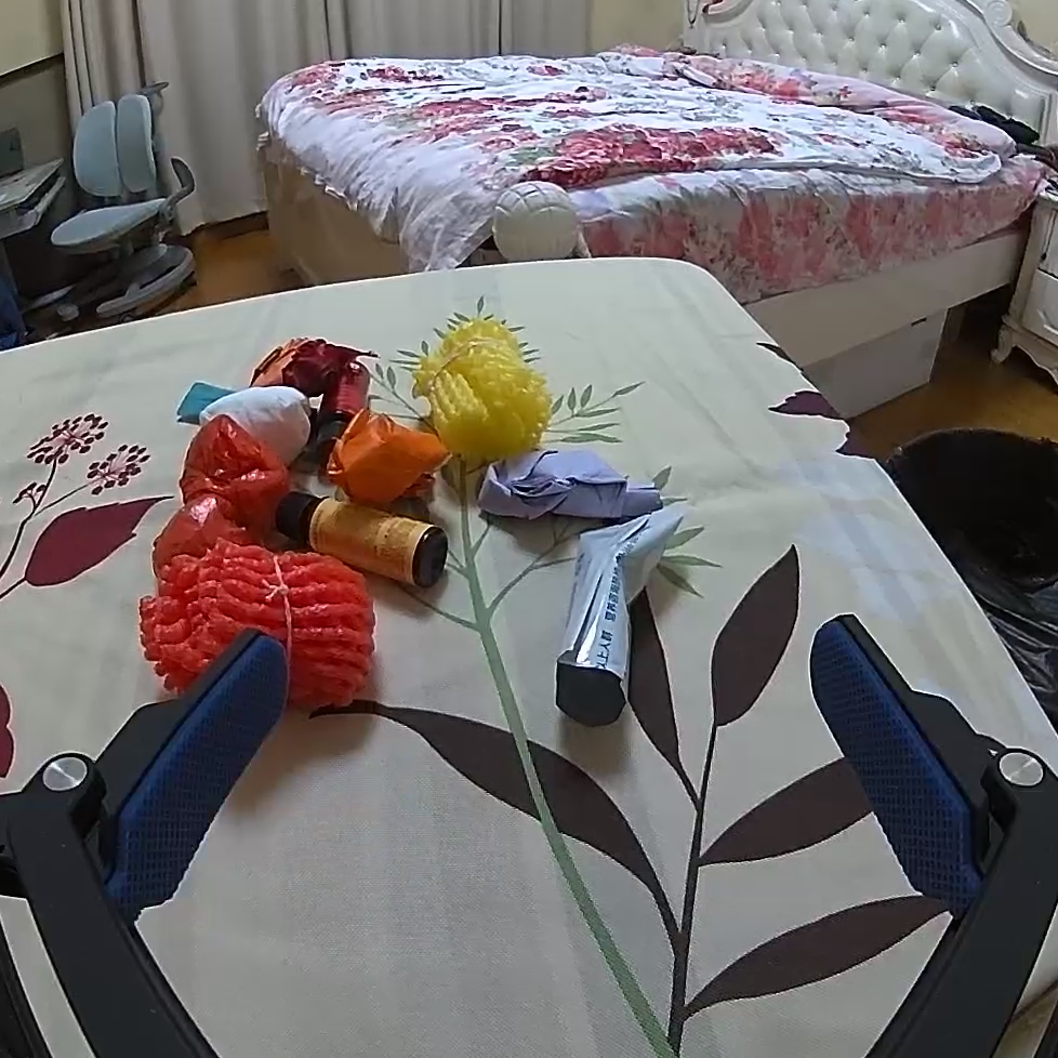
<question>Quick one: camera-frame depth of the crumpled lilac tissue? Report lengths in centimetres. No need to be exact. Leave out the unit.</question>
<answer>26</answer>
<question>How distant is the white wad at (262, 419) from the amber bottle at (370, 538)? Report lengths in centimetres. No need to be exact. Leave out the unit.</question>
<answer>9</answer>
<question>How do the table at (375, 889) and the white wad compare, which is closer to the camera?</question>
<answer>table</answer>
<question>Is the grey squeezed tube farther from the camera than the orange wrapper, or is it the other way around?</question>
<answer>orange wrapper</answer>
